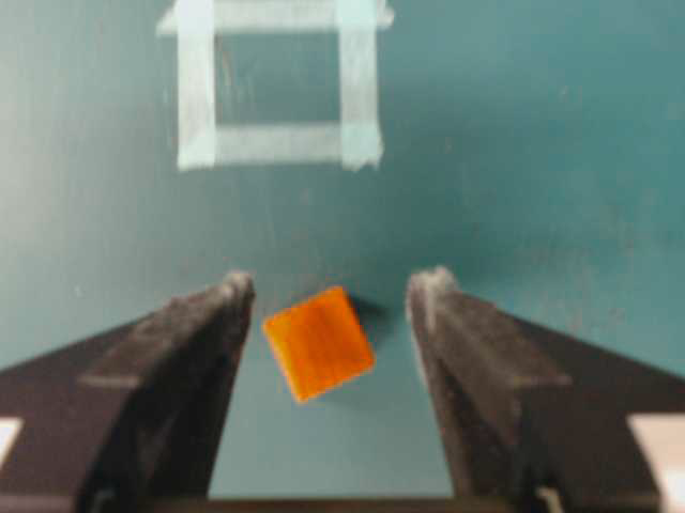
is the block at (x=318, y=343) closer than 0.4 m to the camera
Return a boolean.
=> true
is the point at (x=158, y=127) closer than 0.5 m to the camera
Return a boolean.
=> true
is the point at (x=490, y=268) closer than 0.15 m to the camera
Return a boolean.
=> false
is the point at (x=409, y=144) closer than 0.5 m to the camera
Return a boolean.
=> true
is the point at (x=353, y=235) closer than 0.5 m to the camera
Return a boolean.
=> true
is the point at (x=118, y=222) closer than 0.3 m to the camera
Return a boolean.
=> true
